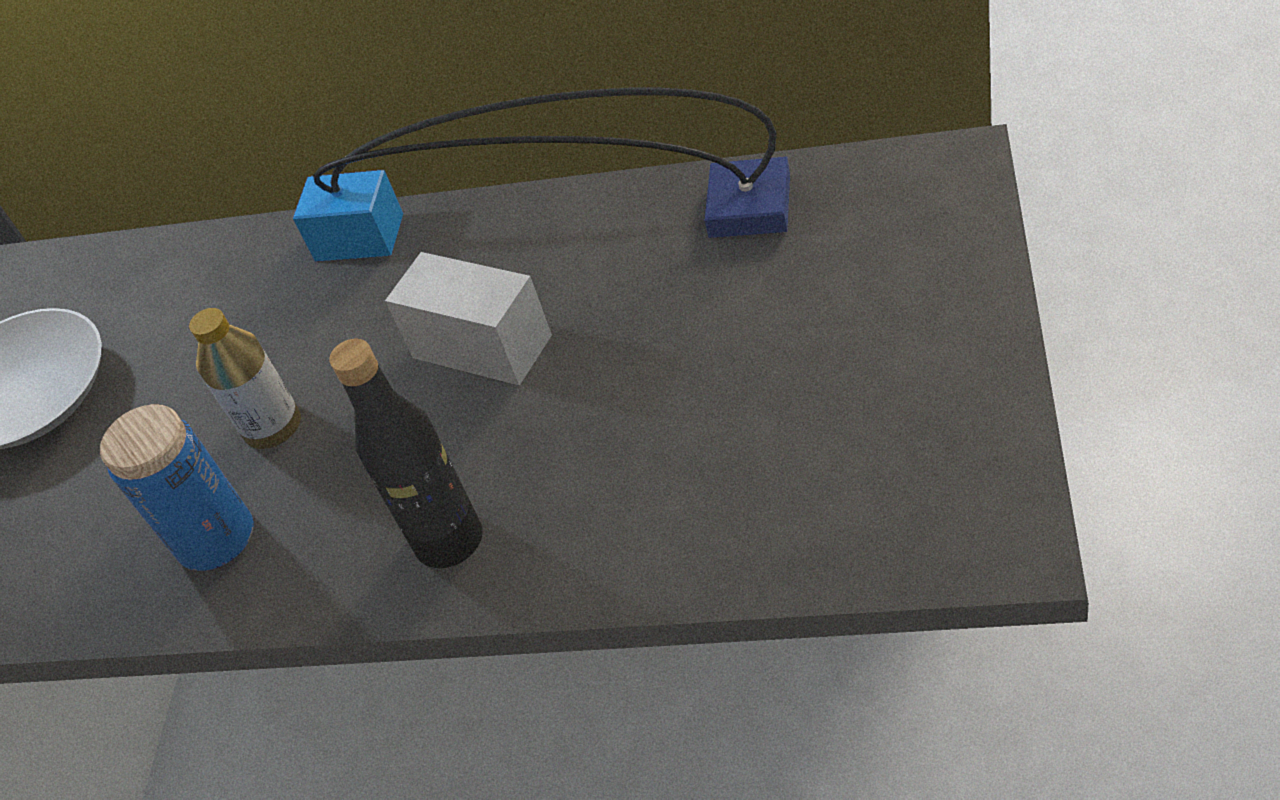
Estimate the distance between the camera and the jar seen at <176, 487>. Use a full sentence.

The jar seen at <176, 487> has a depth from the camera of 1.13 m.

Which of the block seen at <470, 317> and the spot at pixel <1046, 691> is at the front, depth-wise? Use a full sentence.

Of the two, the block seen at <470, 317> and the spot at pixel <1046, 691>, the one nearest the camera is the block seen at <470, 317>.

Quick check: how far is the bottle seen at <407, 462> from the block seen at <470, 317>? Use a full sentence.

The block seen at <470, 317> lies at a distance from the bottle seen at <407, 462> of about 0.21 m.

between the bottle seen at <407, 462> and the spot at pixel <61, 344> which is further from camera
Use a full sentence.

Between the spot at pixel <61, 344> and the bottle seen at <407, 462>, the one that lies farther from the camera is the spot at pixel <61, 344>.

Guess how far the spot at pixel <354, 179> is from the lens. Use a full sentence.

Along the camera's viewing axis, the spot at pixel <354, 179> is 1.42 m out.

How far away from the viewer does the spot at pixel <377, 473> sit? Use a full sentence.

The distance from the camera to the spot at pixel <377, 473> is 1.07 m.

